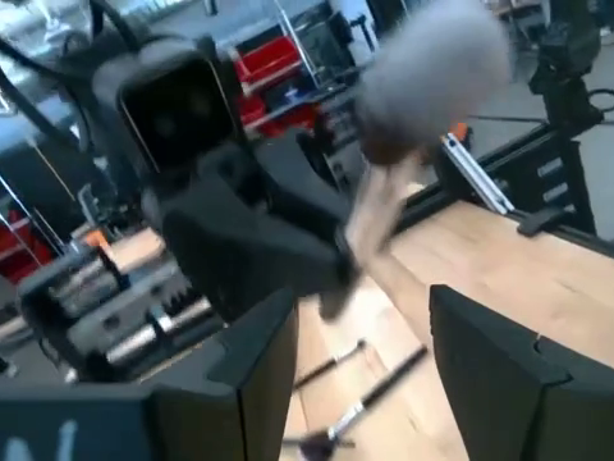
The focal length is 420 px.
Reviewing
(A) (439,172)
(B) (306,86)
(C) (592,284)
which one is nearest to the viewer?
(C) (592,284)

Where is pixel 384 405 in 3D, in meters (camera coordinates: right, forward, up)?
(0.069, 0.361, -0.155)

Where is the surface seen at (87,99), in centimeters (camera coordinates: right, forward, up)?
(-11.3, 21.9, 6.8)

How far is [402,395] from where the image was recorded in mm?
362

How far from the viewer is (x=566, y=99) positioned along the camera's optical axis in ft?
2.12

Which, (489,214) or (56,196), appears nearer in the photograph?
(489,214)

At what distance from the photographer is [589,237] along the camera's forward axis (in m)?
0.42

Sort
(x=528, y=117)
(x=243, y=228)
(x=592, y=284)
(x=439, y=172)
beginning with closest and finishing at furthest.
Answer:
1. (x=243, y=228)
2. (x=592, y=284)
3. (x=439, y=172)
4. (x=528, y=117)

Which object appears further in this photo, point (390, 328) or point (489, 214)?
point (489, 214)

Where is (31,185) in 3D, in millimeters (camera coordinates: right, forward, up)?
(-2761, 4275, 455)

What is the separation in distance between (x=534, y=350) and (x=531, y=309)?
0.36 metres

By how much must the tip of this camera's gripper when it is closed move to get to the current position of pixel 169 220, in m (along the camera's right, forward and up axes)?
(-0.068, 0.052, 0.024)

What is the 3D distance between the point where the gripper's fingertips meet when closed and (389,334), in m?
0.35

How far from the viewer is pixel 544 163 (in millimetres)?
651

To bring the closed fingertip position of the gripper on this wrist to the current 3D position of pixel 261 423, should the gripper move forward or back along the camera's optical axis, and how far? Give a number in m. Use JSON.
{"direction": "back", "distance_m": 0.039}

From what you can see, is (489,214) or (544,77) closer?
(489,214)

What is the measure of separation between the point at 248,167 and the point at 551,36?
2.166 ft

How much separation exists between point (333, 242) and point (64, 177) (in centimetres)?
496.0

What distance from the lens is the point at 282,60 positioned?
13.546ft

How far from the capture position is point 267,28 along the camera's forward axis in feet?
14.40

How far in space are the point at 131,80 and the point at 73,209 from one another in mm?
4771

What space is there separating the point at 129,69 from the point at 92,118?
51 mm

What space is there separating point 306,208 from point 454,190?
552mm

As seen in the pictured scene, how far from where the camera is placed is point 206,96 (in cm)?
19.3

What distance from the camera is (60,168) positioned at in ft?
14.32

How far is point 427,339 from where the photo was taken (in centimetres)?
40.8

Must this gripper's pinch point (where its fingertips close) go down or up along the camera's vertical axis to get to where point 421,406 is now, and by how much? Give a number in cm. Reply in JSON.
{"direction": "down", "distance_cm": 12.8}
